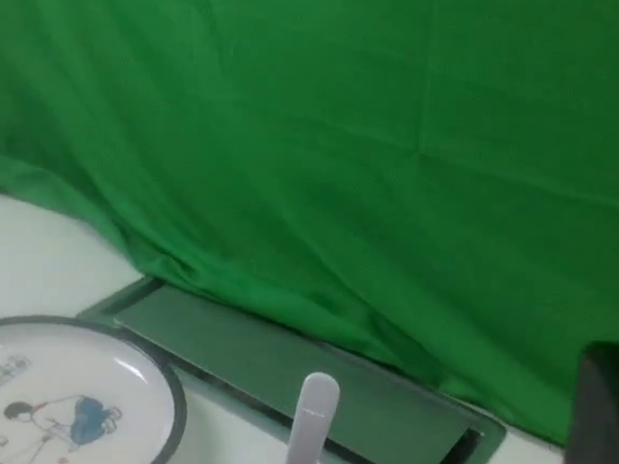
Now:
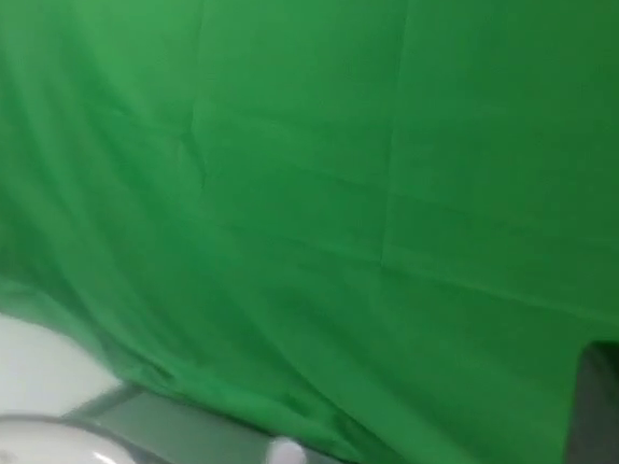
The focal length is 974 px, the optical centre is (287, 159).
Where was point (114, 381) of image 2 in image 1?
[134, 274]
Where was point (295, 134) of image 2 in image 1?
[324, 5]
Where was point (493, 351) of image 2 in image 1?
[545, 250]
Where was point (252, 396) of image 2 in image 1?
[280, 289]
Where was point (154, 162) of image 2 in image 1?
[167, 35]
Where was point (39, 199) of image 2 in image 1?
[45, 74]
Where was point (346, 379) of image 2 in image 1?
[381, 274]
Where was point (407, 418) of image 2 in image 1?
[448, 317]
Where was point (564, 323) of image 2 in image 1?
out of view
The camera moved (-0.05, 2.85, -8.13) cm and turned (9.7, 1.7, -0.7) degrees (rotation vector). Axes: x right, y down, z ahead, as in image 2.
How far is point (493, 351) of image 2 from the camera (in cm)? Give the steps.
In image 1: (545, 250)
Lens distortion: small
Corrected for the turn = (545, 250) rotated by (-9.7, -1.7, 0.7) degrees = (520, 422)
Disparity in y = 422 − 351 = 71 px
Pixels from centre = 422 − 159 = 263 px
Depth = (focal length × move down − pixels from centre × move ahead) ÷ disparity = (974 × 2.85 − 263 × (-8.13)) ÷ 71 = (2775.9 − (-2138.19)) ÷ 71 = 4914.09 ÷ 71 = 69.2 cm
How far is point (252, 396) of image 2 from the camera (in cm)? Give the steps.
In image 1: (280, 289)
Lens distortion: small
Corrected for the turn = (280, 289) rotated by (-9.7, -1.7, 0.7) degrees = (248, 462)
Disparity in y = 462 − 396 = 66 px
Pixels from centre = 462 − 159 = 303 px
Depth = (focal length × move down − pixels from centre × move ahead) ÷ disparity = (974 × 2.85 − 303 × (-8.13)) ÷ 66 = (2775.9 − (-2463.39)) ÷ 66 = 5239.29 ÷ 66 = 79.4 cm
